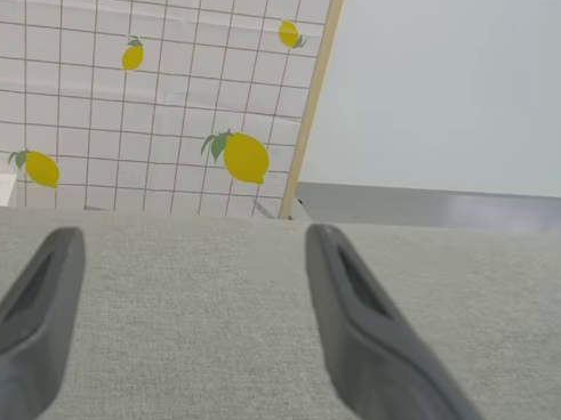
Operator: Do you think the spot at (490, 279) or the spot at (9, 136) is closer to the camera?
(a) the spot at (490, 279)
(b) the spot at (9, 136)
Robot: a
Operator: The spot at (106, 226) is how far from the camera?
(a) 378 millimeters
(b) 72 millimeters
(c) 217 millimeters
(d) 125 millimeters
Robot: a
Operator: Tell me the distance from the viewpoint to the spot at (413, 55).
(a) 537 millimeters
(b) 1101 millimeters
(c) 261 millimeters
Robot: b
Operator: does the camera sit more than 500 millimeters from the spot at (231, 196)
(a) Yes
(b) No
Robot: a
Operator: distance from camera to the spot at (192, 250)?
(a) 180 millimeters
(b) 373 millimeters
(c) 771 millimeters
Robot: b
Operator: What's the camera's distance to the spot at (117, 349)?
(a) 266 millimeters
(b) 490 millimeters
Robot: a
